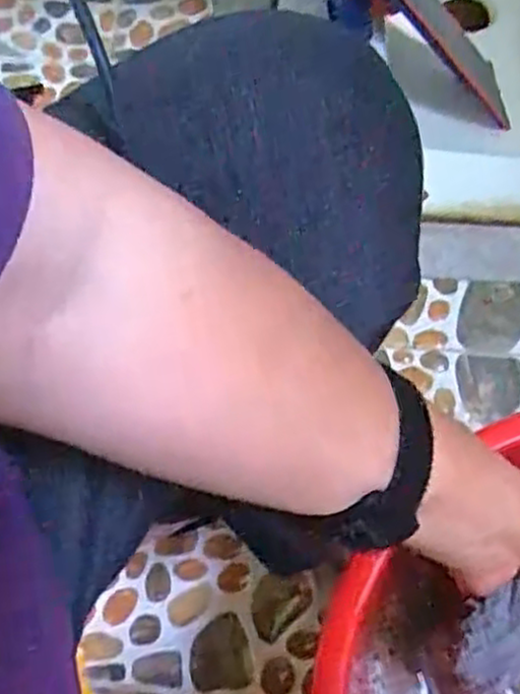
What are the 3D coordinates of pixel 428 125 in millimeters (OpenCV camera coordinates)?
(228, -301, 1002)

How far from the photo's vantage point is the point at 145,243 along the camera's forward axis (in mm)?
230

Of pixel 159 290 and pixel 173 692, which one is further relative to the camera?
pixel 173 692

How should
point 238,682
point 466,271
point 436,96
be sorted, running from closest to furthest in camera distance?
point 238,682, point 466,271, point 436,96

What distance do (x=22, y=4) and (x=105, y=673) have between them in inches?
28.57

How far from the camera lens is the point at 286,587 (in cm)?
66.9

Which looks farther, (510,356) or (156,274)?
(510,356)

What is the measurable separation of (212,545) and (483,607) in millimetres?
331

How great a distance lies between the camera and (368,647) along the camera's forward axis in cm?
55.5

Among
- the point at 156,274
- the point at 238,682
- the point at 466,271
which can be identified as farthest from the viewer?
the point at 466,271

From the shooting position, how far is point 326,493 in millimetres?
291

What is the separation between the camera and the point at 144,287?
0.234 meters

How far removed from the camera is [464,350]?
2.341ft

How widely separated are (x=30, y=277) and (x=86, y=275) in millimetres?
16

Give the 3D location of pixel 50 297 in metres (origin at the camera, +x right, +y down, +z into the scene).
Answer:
(-0.060, -0.015, 0.222)

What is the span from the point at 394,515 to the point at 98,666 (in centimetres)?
44.4

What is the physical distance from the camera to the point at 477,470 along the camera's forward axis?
31.5cm

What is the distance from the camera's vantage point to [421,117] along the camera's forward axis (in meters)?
1.007

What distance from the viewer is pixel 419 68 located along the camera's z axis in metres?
0.968

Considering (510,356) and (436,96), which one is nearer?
(510,356)

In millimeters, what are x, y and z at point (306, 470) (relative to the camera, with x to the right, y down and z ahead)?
(17, 45, 281)

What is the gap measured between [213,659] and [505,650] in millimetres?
335

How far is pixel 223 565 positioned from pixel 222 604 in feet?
0.103
